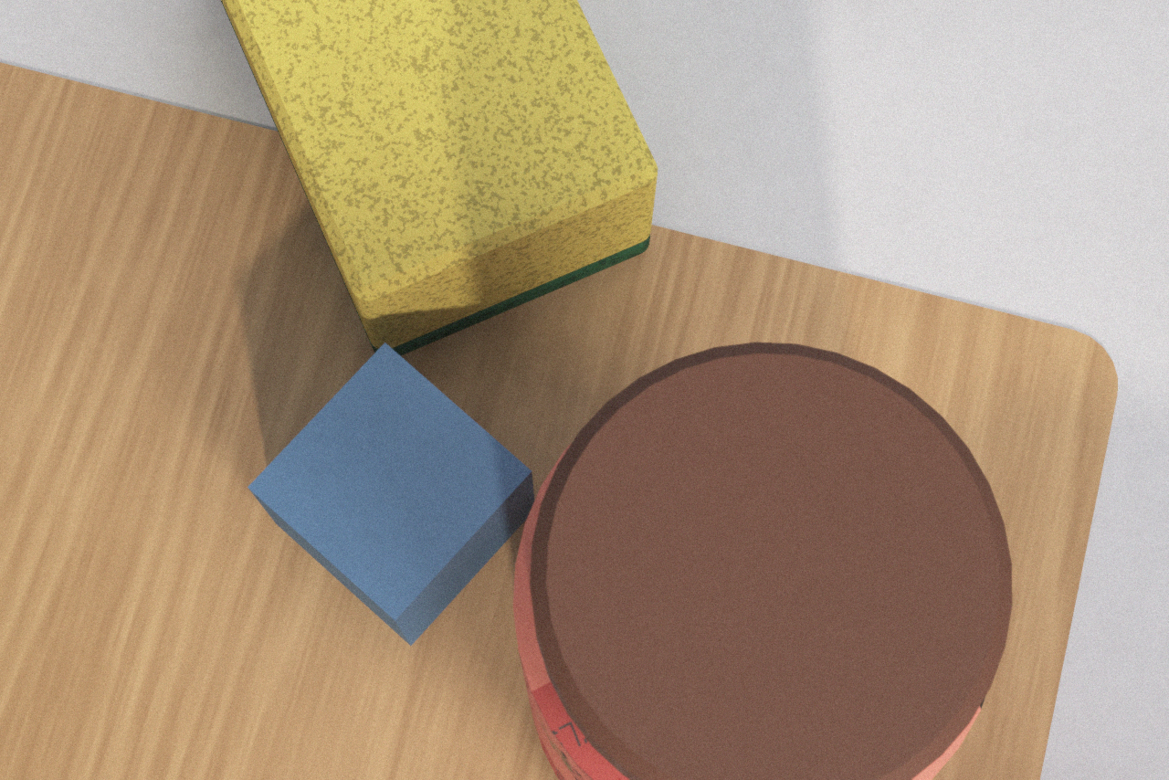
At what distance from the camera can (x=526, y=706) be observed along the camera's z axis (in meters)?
0.357

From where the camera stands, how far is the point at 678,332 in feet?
1.227

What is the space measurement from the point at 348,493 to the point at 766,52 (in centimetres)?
12.4

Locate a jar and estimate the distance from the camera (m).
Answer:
(761, 578), 0.239 m

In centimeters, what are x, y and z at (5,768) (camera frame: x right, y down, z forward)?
(-10.2, 6.6, 35.4)

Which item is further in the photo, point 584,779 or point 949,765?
point 949,765

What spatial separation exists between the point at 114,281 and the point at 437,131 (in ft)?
0.249

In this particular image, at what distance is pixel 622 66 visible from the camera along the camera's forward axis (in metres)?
0.388

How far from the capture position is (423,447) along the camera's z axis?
334 millimetres

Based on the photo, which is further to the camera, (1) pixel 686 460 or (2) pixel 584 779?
(2) pixel 584 779

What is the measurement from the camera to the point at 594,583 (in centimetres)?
23.9

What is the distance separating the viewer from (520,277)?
0.358m

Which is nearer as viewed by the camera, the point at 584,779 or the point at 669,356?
the point at 584,779

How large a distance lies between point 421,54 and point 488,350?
59 millimetres

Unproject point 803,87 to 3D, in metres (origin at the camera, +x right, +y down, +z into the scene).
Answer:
(0.042, -0.058, 0.387)

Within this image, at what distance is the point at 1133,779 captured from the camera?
35.5cm

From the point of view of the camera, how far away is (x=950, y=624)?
23.8cm

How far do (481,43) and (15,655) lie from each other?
0.447ft
